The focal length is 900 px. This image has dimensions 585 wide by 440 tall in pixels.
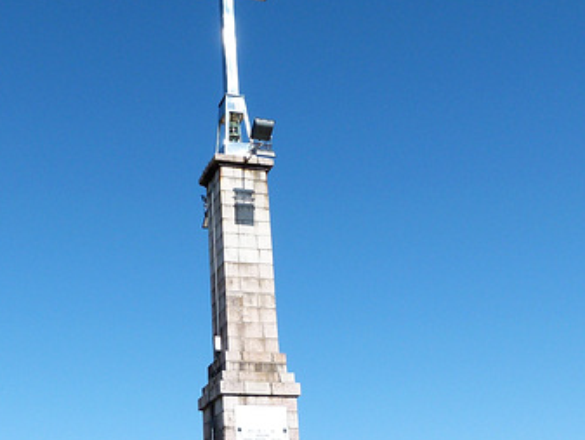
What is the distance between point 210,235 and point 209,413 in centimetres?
387

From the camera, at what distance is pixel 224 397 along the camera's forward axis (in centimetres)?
1743

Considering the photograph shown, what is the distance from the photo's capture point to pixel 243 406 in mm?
17558

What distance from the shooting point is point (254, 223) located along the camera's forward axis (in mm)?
19219

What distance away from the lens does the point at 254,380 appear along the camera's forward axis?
1775cm

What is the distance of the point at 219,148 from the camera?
20.4 meters

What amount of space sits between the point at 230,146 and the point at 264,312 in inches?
156

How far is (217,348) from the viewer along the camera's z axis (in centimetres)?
1845

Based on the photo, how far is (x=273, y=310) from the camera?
61.0 feet

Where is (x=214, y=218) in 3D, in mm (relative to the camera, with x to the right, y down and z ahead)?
(-1698, -38, 19509)

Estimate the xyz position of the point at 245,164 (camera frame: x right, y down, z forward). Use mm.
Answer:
(-1030, -1198, 19646)

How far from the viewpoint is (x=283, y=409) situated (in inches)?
701

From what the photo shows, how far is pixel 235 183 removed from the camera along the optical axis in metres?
19.4

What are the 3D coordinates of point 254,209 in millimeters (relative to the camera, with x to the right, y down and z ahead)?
(-829, -220, 19330)
